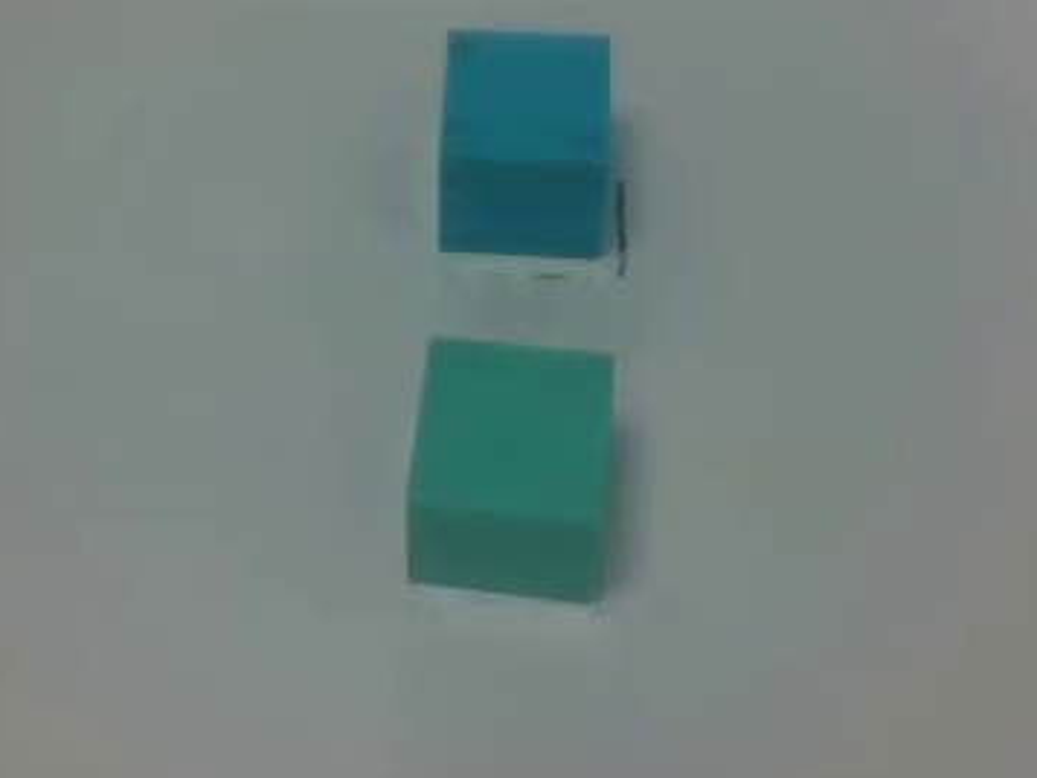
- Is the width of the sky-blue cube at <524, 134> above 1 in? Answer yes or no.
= Yes.
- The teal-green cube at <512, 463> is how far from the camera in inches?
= 14.4
